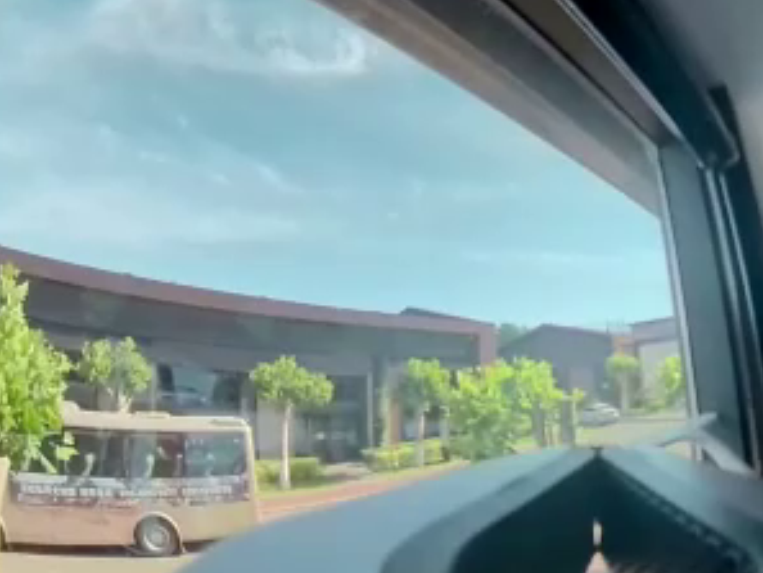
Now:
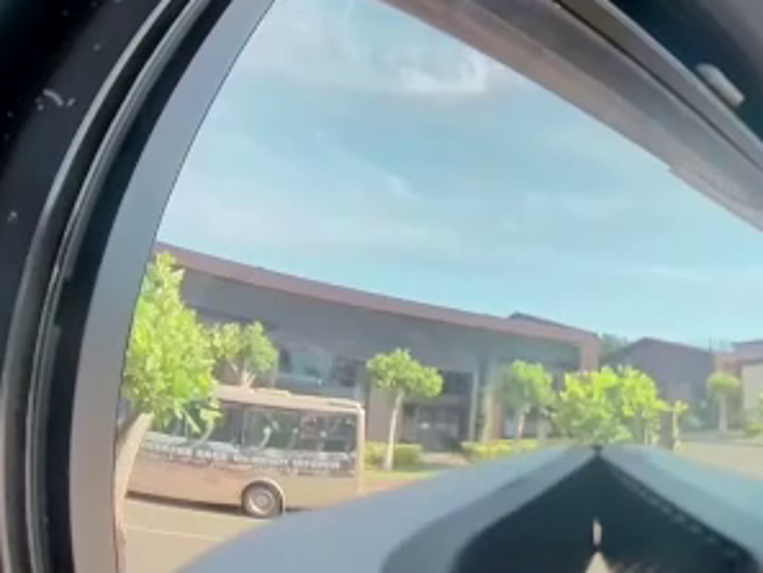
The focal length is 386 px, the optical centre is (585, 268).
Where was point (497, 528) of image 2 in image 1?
on the gripper
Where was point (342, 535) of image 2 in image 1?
on the gripper
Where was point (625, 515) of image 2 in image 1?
on the gripper
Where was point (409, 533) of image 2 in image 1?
on the gripper
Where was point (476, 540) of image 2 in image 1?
on the gripper
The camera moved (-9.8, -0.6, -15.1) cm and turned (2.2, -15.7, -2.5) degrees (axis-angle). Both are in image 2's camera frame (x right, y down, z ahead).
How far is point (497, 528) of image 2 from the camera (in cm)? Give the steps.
Match in image 1: it moves with the camera, so can't triangulate
Depth by eye ~ 6.7 cm
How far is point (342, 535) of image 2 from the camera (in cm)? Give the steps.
Match in image 1: it moves with the camera, so can't triangulate
Depth by eye ~ 5.6 cm
